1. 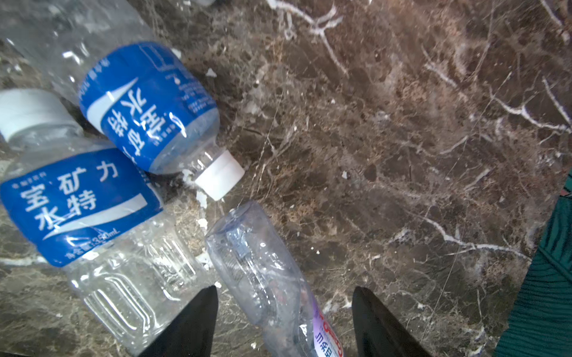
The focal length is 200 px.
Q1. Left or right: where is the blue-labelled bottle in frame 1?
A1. left

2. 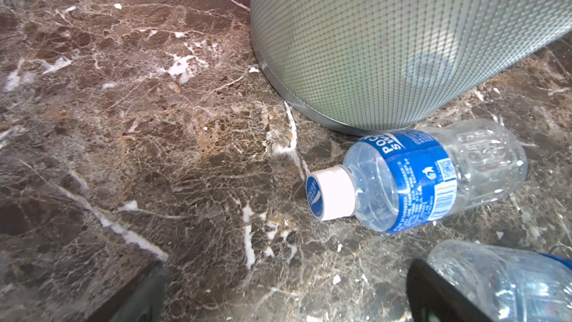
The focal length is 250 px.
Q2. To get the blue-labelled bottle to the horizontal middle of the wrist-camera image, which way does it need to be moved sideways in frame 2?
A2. left

